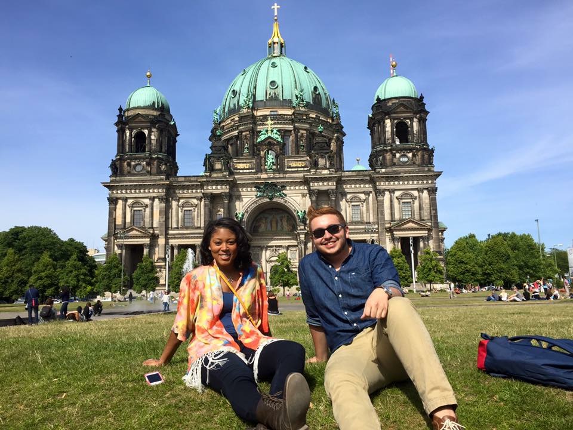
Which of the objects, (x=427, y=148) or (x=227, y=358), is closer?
(x=227, y=358)

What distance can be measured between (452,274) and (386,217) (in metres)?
10.5

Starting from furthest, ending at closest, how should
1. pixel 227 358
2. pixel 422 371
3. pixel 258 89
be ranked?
pixel 258 89
pixel 227 358
pixel 422 371

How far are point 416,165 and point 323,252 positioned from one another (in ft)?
181

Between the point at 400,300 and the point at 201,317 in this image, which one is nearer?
the point at 400,300

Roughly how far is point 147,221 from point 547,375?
56379 millimetres

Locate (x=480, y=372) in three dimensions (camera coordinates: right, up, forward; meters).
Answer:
(2.26, -1.83, 5.39)

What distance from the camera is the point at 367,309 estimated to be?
12.6ft

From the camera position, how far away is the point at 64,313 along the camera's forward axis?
70.8ft

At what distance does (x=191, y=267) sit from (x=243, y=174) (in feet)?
43.9

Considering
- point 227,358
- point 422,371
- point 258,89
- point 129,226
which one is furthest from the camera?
point 258,89

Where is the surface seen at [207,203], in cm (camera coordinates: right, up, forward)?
(-970, 143, 5691)

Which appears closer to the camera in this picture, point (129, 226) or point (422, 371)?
point (422, 371)

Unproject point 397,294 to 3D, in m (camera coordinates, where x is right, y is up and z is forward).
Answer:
(0.97, -0.69, 4.06)

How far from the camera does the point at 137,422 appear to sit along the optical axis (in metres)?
4.33

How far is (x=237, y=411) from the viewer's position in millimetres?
3867

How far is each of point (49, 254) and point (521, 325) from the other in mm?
74945

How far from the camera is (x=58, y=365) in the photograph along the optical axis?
255 inches

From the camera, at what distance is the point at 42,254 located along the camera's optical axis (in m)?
65.6

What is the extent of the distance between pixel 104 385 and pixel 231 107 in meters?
66.5

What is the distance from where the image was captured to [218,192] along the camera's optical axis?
189ft

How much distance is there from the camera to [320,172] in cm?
5719

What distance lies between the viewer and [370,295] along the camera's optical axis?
391 centimetres
